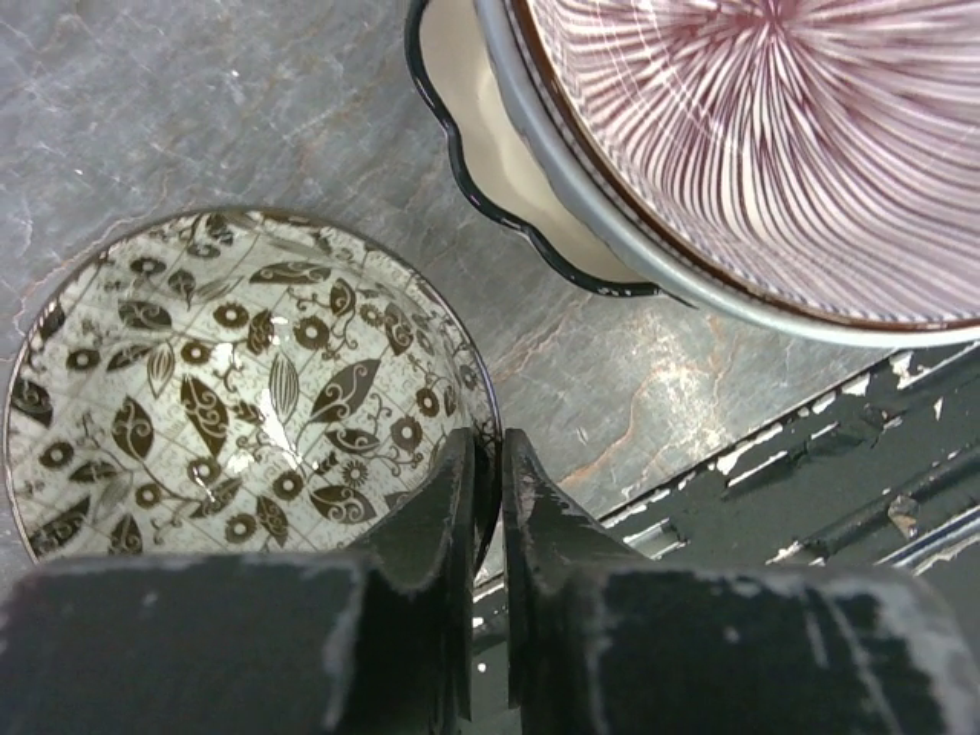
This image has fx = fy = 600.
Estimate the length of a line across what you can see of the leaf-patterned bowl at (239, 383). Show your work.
Actual span ≈ 11.5 cm
Edges: (11, 387), (485, 375)
Span in pixels = √((485 − 11)² + (387 − 375)²) = 474 px
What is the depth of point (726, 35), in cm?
11.2
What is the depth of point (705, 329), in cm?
19.4
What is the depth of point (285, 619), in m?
0.032
